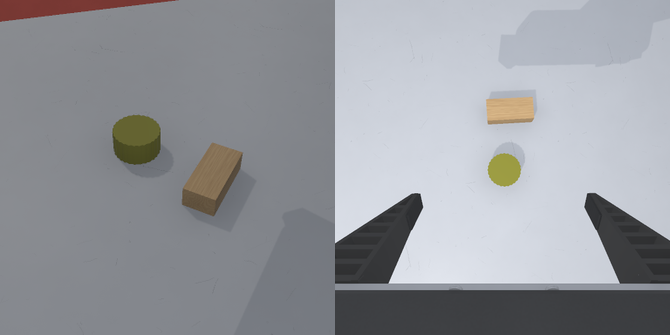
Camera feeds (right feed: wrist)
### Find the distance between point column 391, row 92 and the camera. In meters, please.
It's roughly 0.369 meters from the lens.

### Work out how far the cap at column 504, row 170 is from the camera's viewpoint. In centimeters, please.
It's about 34.1 centimeters away.

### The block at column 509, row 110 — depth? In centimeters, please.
Its depth is about 35.0 centimeters.

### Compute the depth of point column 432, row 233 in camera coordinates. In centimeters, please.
Depth: 35.7 centimeters.

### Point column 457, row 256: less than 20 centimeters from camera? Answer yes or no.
no

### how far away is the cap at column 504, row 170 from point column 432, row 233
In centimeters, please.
15.5 centimeters or so.

